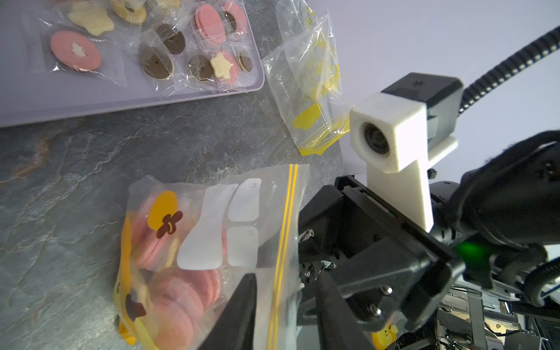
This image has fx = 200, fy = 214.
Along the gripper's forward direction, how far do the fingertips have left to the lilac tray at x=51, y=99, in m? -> 0.109 meters.
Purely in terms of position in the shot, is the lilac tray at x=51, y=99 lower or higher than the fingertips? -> Higher.
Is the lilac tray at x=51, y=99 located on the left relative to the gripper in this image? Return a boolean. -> True
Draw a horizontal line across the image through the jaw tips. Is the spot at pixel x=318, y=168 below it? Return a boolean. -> False.
